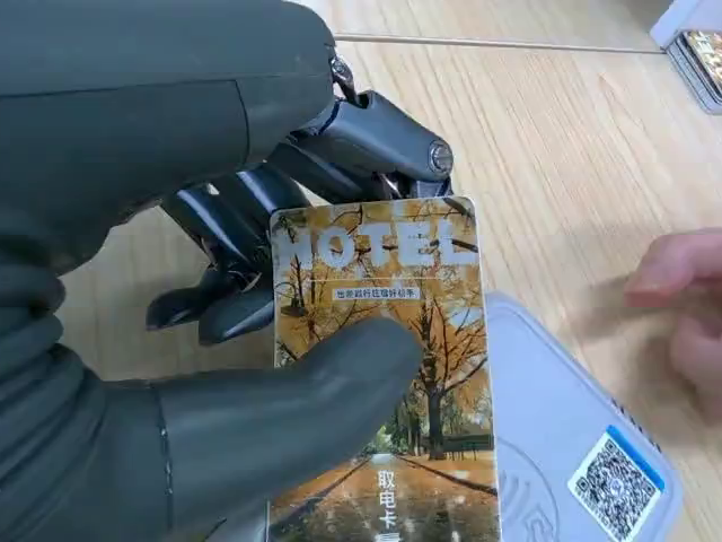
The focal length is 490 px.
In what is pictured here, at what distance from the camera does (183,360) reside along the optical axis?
154 mm

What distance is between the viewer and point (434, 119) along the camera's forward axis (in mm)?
228

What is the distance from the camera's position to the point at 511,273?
199 millimetres

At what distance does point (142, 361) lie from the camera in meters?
0.152

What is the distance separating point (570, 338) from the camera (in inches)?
7.51

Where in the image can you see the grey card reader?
(573, 451)
